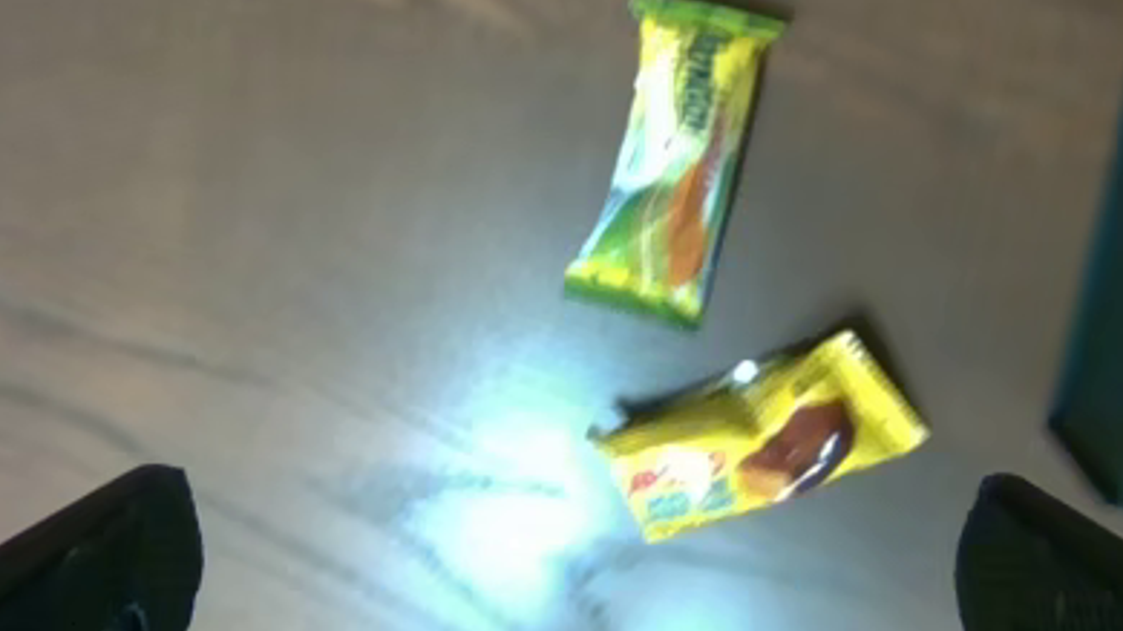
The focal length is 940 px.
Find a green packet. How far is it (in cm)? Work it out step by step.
Pixel: (643, 260)
Opposite edges: (625, 304), (709, 5)
Size in pixels = √((709 - 625)² + (304 - 5)²) = 311 px
Actual size ≈ 11.7 cm
Distance = focal length · actual size / size in pixels = 940 · 11.7 / 311 = 35.4 cm
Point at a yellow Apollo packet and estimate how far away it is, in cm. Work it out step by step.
Pixel: (804, 416)
Opposite edges: (623, 486), (889, 382)
Size in pixels = √((889 - 623)² + (486 - 382)²) = 286 px
Actual size ≈ 10.7 cm
Distance = focal length · actual size / size in pixels = 940 · 10.7 / 286 = 35.2 cm
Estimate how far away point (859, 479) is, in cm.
36.0
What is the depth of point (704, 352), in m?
0.374
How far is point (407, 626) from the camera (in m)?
0.414
